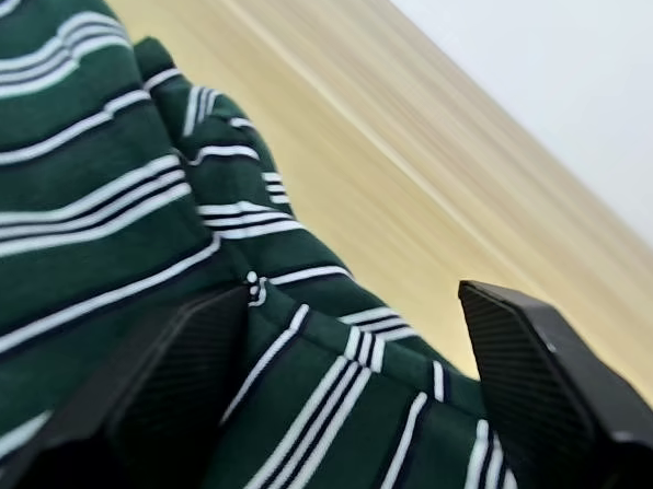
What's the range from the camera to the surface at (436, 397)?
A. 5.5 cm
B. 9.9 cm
B.

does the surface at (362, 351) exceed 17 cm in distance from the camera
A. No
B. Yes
A.

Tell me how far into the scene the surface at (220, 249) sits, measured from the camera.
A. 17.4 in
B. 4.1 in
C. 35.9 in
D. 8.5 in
B.

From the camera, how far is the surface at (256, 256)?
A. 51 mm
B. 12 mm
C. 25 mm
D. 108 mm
D.

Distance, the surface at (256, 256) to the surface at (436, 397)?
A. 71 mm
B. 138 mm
A.

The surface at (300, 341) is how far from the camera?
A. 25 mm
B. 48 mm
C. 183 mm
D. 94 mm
D.

